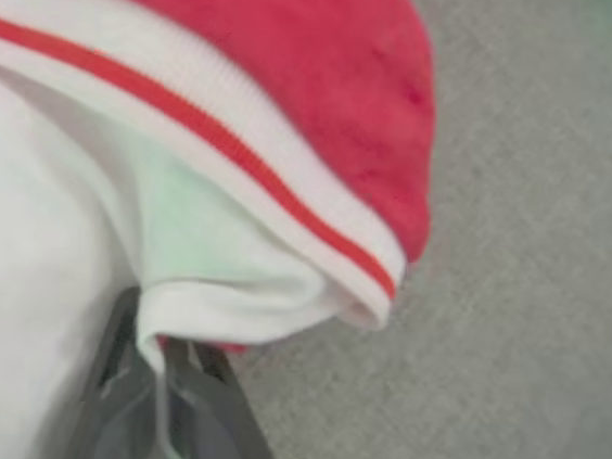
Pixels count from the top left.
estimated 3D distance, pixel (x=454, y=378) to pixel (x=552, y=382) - 3.7cm.
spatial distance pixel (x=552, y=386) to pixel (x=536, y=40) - 14.3cm.
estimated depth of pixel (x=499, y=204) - 18.7cm.
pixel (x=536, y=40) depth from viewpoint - 24.4cm.
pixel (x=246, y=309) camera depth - 9.4cm.
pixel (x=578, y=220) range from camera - 20.7cm.
